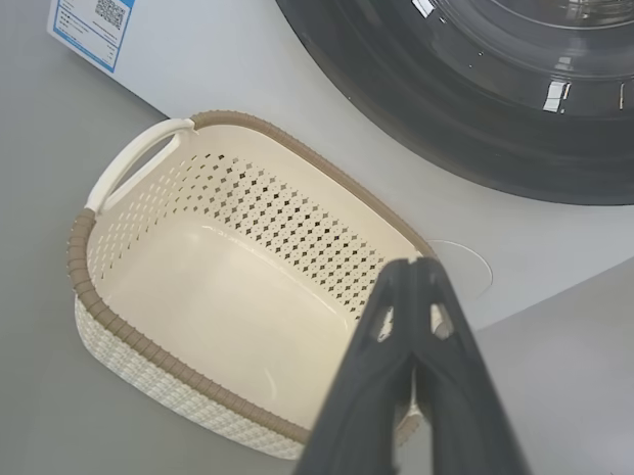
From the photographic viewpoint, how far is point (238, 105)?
48.9 centimetres

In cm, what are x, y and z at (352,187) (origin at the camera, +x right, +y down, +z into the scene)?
(3.4, -4.6, 46.7)

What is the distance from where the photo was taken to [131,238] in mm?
471

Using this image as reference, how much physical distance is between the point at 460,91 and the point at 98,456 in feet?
1.231

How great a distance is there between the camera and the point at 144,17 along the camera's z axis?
1.490 feet

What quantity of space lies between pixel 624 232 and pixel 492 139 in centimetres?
18.0

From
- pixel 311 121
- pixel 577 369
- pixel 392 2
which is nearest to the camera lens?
pixel 392 2

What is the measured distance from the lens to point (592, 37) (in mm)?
317

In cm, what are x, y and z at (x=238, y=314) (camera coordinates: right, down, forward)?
(-7.1, 7.4, 51.4)

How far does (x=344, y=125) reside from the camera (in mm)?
455

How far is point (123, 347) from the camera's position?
13.62 inches

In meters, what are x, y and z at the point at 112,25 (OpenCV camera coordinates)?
(-0.182, -0.193, 0.475)

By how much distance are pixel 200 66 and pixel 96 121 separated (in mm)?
130

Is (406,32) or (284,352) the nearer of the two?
(406,32)

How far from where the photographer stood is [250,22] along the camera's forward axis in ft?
1.360

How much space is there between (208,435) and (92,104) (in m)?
0.336

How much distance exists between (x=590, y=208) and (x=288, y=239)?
0.985ft

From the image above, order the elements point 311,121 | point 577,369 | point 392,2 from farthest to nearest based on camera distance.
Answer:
point 577,369, point 311,121, point 392,2

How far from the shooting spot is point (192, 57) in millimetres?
467

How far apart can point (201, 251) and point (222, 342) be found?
9.2 centimetres

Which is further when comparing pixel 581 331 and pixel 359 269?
pixel 581 331

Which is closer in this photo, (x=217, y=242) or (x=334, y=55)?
(x=334, y=55)

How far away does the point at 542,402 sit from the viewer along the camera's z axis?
635mm
